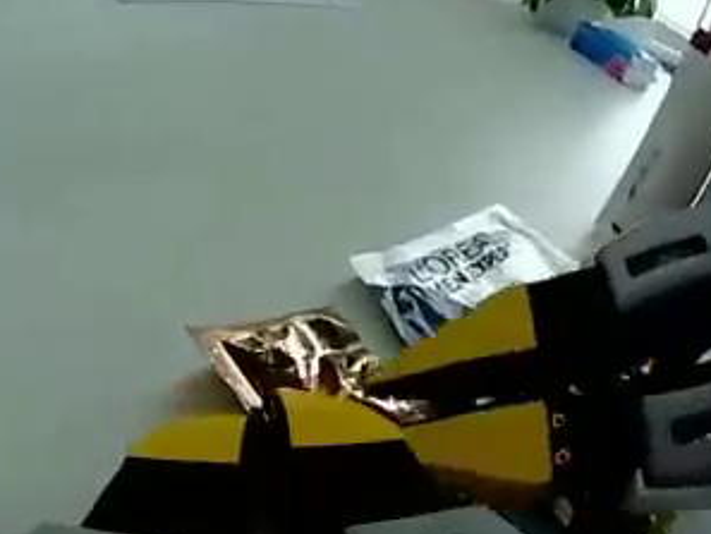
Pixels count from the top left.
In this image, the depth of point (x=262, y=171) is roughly two hundred sixteen millimetres.
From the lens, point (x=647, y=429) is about one hundred millimetres away.
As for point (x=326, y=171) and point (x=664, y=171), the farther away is point (x=326, y=171).
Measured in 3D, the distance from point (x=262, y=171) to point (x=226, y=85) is eighty-six millimetres.
